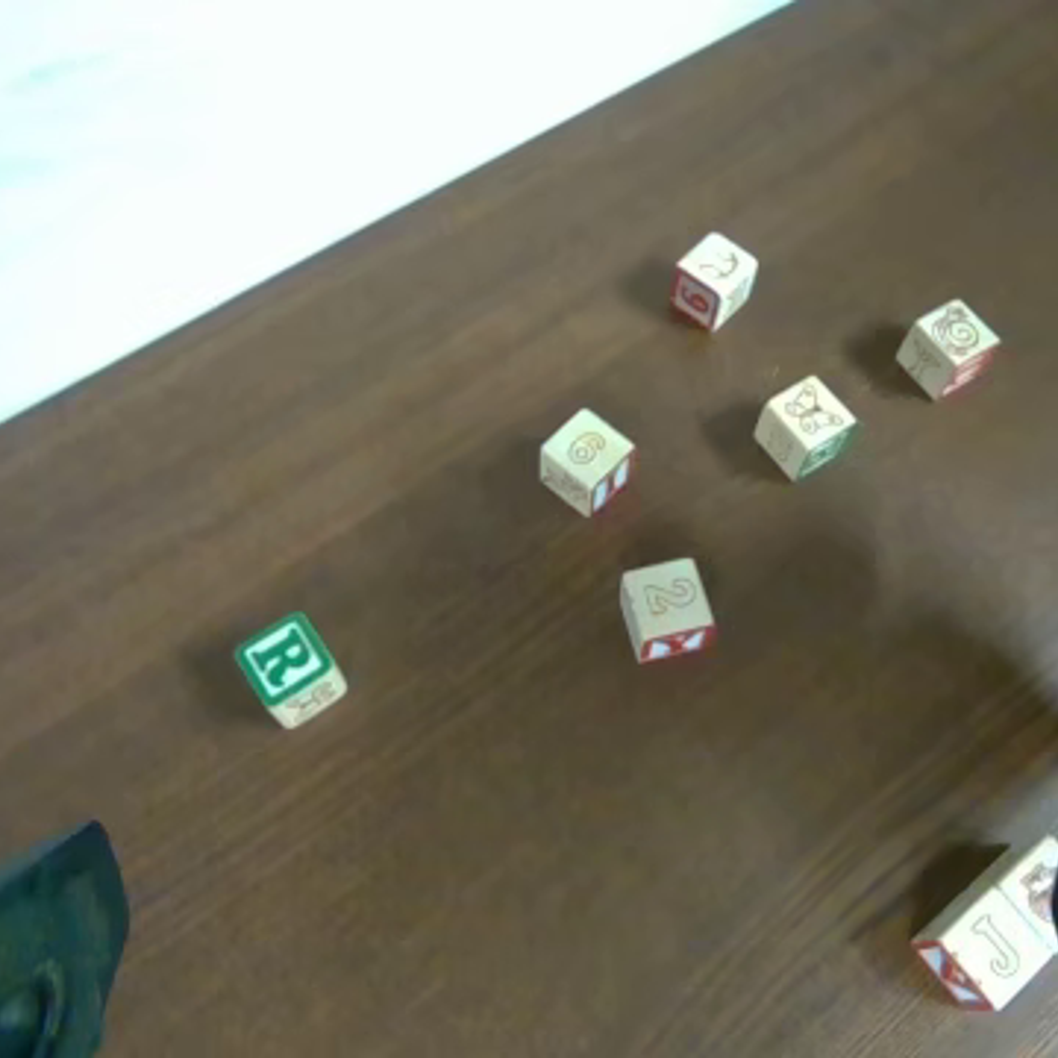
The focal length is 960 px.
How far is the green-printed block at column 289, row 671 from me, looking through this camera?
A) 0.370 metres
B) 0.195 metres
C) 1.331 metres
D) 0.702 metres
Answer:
A)
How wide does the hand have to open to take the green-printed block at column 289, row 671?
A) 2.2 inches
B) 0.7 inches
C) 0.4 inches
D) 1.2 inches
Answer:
D)
